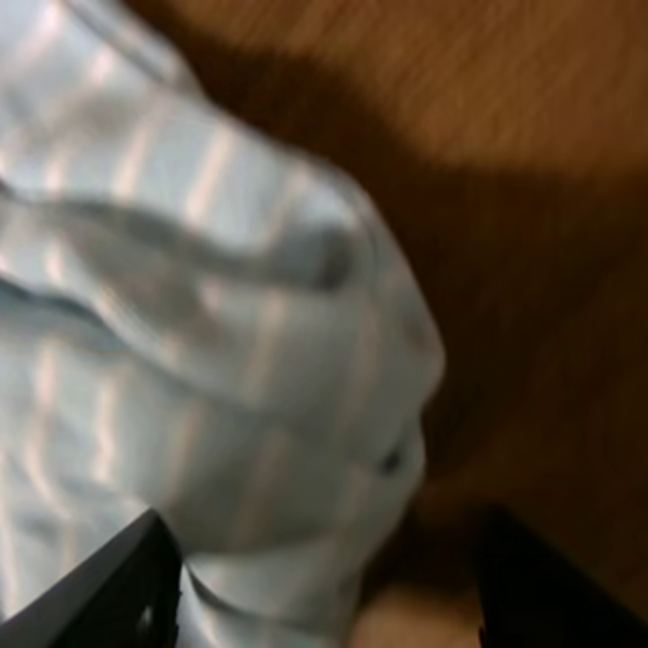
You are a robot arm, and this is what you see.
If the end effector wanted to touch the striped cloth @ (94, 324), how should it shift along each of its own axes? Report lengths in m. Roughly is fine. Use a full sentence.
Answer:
In gripper coordinates, the offset from the fingertips to the striped cloth is 0.04 meters left, 0.03 meters up and 0.01 meters forward.
